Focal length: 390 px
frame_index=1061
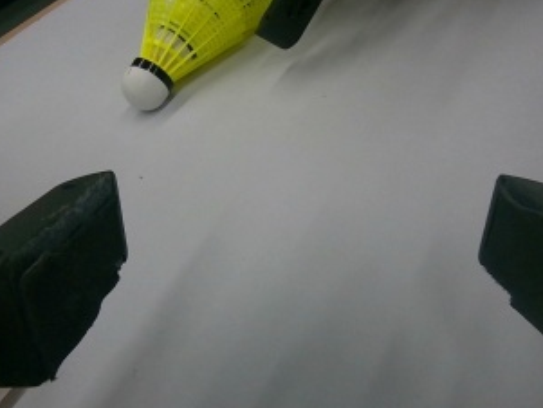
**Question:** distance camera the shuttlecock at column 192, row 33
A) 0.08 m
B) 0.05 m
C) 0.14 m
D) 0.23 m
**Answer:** D) 0.23 m

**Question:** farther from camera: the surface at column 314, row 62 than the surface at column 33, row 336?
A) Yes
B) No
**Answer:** A) Yes

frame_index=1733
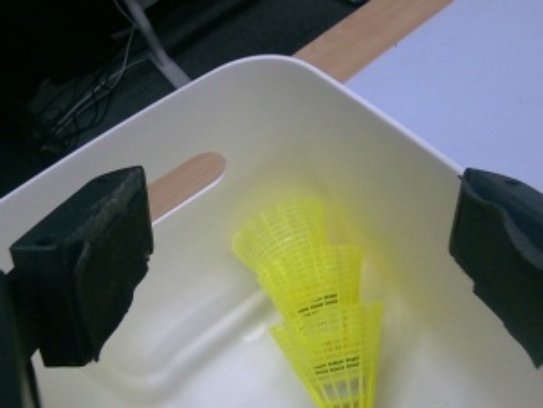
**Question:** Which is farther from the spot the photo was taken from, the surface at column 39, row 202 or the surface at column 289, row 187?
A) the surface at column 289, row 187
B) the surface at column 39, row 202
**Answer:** A) the surface at column 289, row 187

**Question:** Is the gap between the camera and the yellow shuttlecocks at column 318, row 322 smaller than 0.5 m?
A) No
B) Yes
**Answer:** B) Yes

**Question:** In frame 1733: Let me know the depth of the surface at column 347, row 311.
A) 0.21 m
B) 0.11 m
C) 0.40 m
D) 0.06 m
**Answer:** A) 0.21 m

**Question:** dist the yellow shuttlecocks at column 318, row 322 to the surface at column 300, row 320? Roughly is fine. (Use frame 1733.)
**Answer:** 0.01 m

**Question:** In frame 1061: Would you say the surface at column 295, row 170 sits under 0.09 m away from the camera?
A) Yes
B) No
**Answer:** B) No

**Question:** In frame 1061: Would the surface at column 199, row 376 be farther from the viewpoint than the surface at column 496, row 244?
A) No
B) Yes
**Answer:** B) Yes

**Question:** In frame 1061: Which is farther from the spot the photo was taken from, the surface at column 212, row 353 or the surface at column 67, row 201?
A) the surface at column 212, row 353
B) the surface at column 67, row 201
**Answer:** A) the surface at column 212, row 353

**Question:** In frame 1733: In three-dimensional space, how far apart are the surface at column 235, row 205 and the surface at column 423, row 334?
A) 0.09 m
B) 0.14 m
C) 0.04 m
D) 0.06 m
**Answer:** B) 0.14 m

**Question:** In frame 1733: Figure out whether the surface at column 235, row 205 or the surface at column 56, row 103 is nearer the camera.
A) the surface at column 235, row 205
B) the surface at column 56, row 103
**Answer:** A) the surface at column 235, row 205

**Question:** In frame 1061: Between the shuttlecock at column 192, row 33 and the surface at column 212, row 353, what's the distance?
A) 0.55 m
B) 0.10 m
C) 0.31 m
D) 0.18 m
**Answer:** D) 0.18 m

